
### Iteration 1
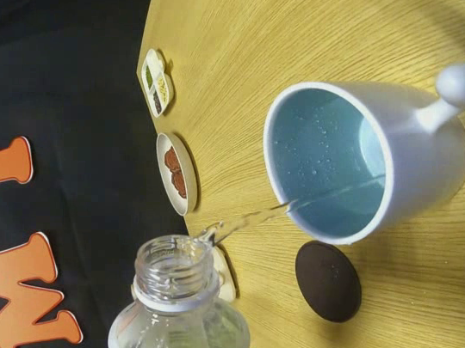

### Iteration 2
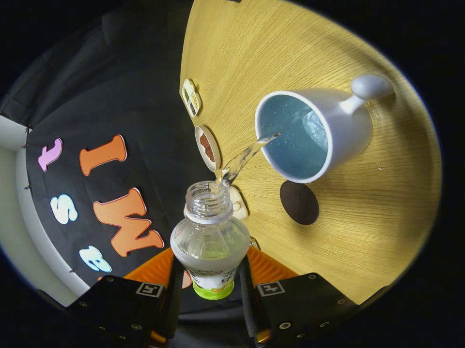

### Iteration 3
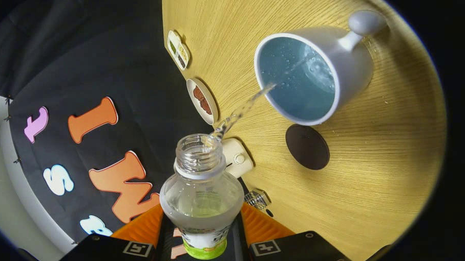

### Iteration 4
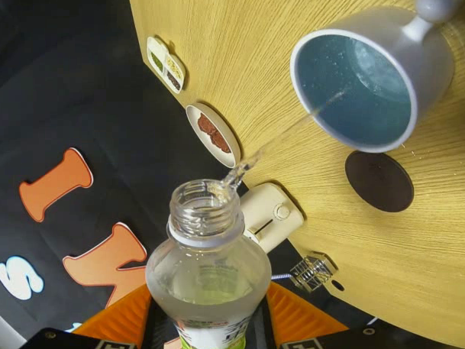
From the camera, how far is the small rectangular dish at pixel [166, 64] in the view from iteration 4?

536mm.

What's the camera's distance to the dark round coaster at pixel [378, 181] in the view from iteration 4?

303mm.

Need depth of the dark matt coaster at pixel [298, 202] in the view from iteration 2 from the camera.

315mm.

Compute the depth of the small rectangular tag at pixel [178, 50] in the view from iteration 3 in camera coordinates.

520mm.

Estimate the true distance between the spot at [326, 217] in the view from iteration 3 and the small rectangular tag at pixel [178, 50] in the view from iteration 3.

778mm.

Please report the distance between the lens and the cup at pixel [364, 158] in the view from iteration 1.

206mm.

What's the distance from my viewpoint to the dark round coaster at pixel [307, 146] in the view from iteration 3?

316mm.

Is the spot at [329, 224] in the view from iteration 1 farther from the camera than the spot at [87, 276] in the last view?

Nope.

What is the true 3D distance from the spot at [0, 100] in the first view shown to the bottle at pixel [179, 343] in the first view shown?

1033mm.

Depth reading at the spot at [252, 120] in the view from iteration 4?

463mm.

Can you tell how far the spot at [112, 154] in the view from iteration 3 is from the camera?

637mm.

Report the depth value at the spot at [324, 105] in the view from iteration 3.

159mm.

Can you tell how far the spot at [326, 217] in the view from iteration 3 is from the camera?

347mm.

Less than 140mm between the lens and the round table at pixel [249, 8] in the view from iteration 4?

Nope.

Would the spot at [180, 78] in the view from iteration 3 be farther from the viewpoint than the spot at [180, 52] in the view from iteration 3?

Yep.

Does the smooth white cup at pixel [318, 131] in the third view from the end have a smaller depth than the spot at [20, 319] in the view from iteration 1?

Yep.

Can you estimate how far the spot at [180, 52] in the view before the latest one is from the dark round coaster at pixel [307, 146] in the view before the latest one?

526mm.

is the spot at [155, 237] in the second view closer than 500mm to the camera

Nope.

